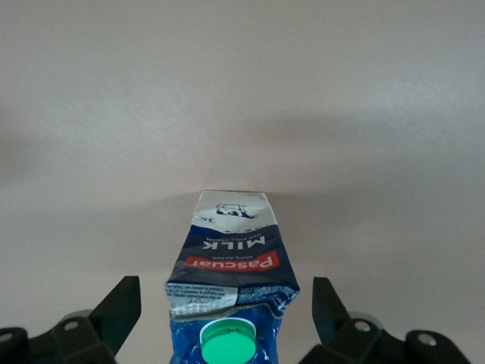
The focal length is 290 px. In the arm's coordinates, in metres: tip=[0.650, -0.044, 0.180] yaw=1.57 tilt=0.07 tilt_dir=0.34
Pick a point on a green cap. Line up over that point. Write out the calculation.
Green cap: pixel (230, 345)
Where the gripper would land: (226, 296)
Offset right in the picture: about 0.002 m
Offset up in the picture: about -0.021 m
Picture right, in the arm's axes = (cos(yaw), sin(yaw)) = (cos(1.57), sin(1.57)) = (0.001, 1.000)
Picture up, in the arm's axes = (-sin(yaw), cos(yaw)) = (-1.000, 0.001)
Move = offset right * picture right + offset up * picture up = 0.002 * (0.001, 1.000) + (-0.021) * (-1.000, 0.001) = (0.021, 0.002) m
Goal = tip + move = (0.650, -0.044) + (0.021, 0.002) = (0.671, -0.042) m
Length of the move = sqrt(0.021^2 + 0.002^2) = 0.021 m
Lined up to begin with (within 0.02 m)? 0.021 >= 0.02, so no
